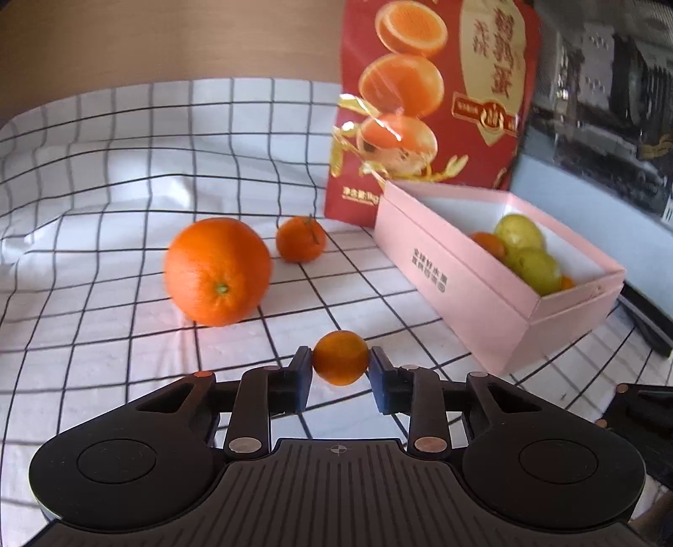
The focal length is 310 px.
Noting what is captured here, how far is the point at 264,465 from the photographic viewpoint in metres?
0.05

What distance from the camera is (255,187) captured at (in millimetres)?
322

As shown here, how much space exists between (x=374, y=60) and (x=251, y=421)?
333 millimetres

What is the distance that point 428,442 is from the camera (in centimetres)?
6.2

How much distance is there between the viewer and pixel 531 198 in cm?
38.9

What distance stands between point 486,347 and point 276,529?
191 mm

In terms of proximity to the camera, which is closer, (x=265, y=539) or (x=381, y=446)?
(x=265, y=539)

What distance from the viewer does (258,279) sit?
0.18 m

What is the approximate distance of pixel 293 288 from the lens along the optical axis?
0.25 meters

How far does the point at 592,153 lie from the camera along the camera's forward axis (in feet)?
1.02

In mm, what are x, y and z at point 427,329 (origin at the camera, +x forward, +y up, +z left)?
(227, -39, -67)

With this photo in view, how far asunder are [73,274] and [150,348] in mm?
137

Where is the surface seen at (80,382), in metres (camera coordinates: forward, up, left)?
(0.138, -0.065, 0.158)

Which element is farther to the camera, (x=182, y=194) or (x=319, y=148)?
(x=319, y=148)

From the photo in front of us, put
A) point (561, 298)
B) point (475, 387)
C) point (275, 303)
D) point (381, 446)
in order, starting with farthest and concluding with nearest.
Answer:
1. point (275, 303)
2. point (561, 298)
3. point (475, 387)
4. point (381, 446)

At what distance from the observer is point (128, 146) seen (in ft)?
0.83

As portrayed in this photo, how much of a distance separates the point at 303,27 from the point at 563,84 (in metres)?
0.38

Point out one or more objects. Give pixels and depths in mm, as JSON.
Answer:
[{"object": "tiny orange", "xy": [340, 358], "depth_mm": 137}, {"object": "checked cloth", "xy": [105, 168], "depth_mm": 238}, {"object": "big orange", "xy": [218, 271], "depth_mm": 163}, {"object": "small mandarin", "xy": [301, 238], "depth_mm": 268}, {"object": "printed bag", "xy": [433, 105], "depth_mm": 292}, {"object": "box", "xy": [483, 294], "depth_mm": 194}]
